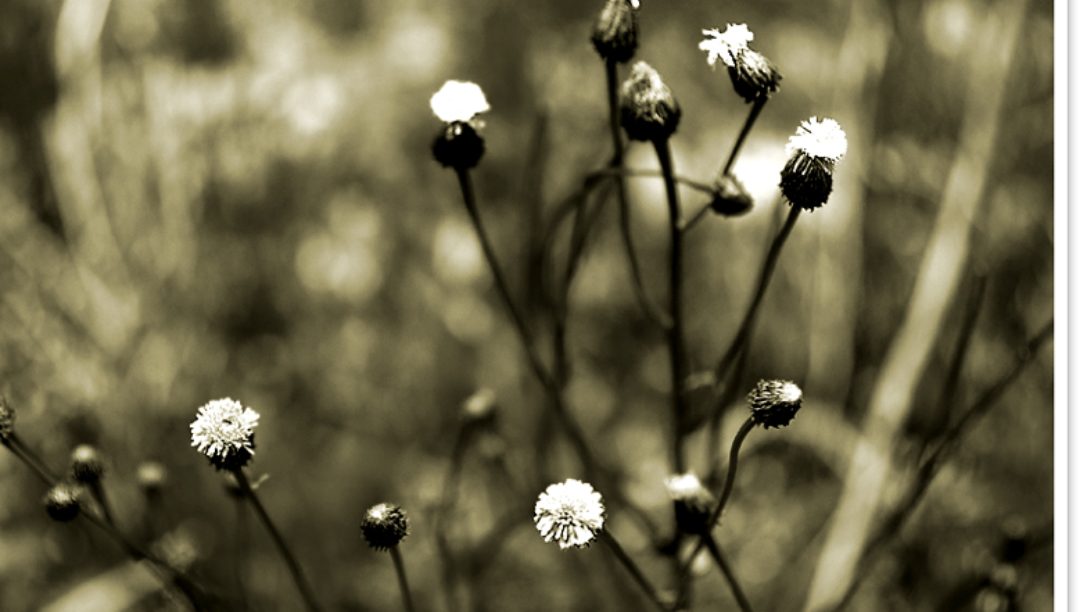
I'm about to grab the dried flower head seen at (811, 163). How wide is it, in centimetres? 0.9 centimetres.
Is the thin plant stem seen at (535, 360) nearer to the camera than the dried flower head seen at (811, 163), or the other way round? The dried flower head.
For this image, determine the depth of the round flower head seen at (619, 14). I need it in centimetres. 19.3 centimetres.
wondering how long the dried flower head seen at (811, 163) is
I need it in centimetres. 1.6 centimetres.
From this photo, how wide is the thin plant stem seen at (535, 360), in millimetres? 2 millimetres.
